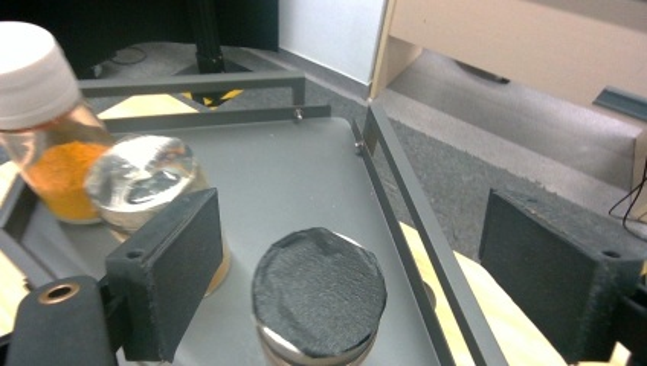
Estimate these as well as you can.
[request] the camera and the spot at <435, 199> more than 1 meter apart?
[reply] yep
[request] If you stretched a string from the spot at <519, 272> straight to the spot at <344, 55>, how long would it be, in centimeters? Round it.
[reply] 182
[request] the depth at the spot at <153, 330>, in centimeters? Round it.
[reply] 7
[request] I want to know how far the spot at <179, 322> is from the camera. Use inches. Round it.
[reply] 3
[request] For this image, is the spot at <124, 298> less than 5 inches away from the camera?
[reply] yep
